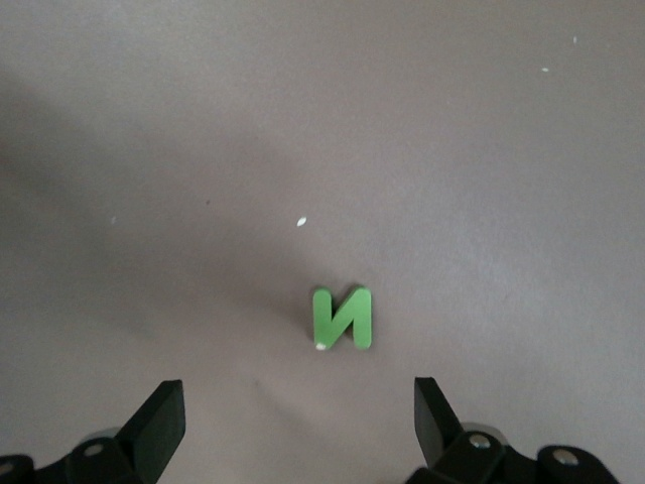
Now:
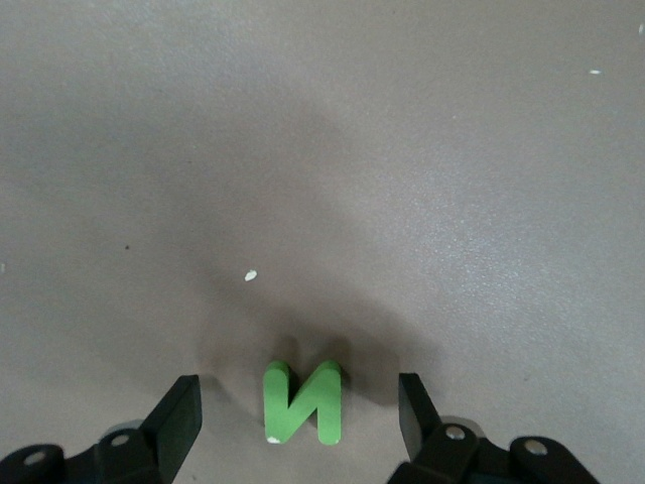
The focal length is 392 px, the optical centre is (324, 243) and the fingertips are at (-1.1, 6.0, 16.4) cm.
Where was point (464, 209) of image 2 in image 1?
[458, 169]
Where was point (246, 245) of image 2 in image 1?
[297, 199]
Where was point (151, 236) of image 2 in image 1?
[226, 194]
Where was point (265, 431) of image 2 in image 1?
[314, 340]
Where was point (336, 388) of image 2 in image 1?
[368, 304]
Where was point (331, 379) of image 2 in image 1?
[364, 298]
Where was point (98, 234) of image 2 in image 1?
[185, 193]
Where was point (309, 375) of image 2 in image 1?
[346, 297]
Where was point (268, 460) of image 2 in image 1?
[317, 362]
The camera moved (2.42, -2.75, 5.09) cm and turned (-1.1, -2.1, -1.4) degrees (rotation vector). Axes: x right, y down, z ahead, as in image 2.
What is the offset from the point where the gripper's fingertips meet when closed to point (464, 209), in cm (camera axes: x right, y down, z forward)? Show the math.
In image 1: (458, 169)
Lens distortion: small
Without the rotation = (458, 169) rotated by (1.1, 2.1, 1.4) degrees = (477, 164)
Shift in y = 164 − 209 = -45 px
Pixels from centre = 164 − 243 = -79 px
Depth = (focal length × move down − pixels from centre × move ahead) ÷ shift = (392 × (-2.75) − (-79) × 5.09) ÷ (-45) = (-1078 − (-402.11)) ÷ (-45) = -675.89 ÷ (-45) = 15.0 cm
Right of the camera = (x − centre x) × depth ÷ focal length = (464 − 324) × 15.0 ÷ 392 = 5.4 cm
Down from the camera = (y − centre y) × depth ÷ focal length = (209 − 243) × 15.0 ÷ 392 = -1.3 cm
From the fingertips = (right, down, depth) − fingertips = (5.4, -1.3, 15.0) − (-1.1, 6.0, 16.4) = (6.5, -7.3, -1.4) cm
Between the fingers? no
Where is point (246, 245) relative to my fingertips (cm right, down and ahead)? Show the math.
In image 1: (297, 199)
Lens distortion: small
Without the rotation = (297, 199) rotated by (1.1, 2.1, 1.4) degrees = (313, 191)
Shift in x = 313 − 246 = 67 px
Pixels from centre = 313 − 324 = -11 px
Depth = (focal length × move right − pixels from centre × move ahead) ÷ shift = (392 × 2.42 − (-11) × 5.09) ÷ 67 = (948.64 − (-55.99)) ÷ 67 = 1004.63 ÷ 67 = 15.0 cm
Right of the camera = (x − centre x) × depth ÷ focal length = (246 − 324) × 15.0 ÷ 392 = -3.0 cm
Down from the camera = (y − centre y) × depth ÷ focal length = (245 − 243) × 15.0 ÷ 392 = 0.1 cm
From the fingertips = (right, down, depth) − fingertips = (-3.0, 0.1, 15.0) − (-1.1, 6.0, 16.4) = (-1.9, -5.9, -1.4) cm
Between the fingers? no
